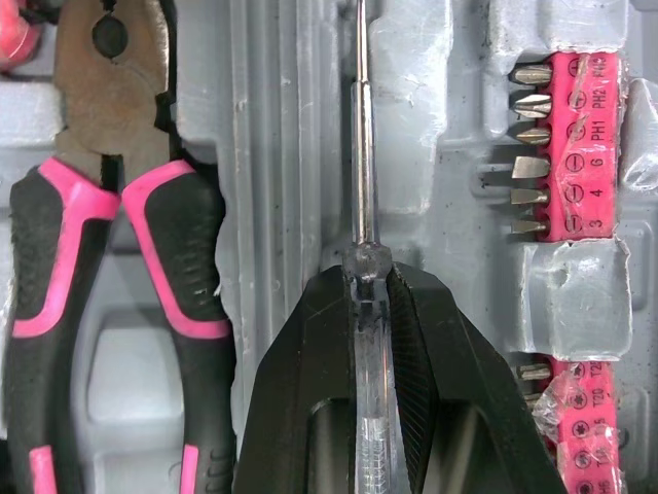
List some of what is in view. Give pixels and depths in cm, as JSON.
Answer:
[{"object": "pliers", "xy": [110, 114], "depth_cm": 9.7}, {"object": "screwdriver", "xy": [363, 165], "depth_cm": 10.2}, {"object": "pink bit strip", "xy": [580, 155], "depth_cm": 10.7}]

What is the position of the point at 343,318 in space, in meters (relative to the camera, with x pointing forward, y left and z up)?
(0.075, -0.001, -0.013)

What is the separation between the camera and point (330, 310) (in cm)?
7.9

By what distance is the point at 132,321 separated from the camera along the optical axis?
4.12 inches

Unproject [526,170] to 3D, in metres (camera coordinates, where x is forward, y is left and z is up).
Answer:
(0.109, -0.051, 0.020)

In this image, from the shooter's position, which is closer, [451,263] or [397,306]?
[397,306]

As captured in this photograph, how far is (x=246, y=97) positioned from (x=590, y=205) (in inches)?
3.69

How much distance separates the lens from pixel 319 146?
0.102 meters

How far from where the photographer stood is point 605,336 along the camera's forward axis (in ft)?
0.360

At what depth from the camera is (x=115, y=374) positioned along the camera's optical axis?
0.345ft

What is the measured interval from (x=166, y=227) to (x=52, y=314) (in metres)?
0.035

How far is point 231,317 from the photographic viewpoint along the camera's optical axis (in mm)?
103

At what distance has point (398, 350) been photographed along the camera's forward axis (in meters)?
0.086

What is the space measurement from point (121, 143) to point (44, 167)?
0.019 metres

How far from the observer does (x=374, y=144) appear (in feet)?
0.339

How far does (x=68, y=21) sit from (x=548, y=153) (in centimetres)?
12.6
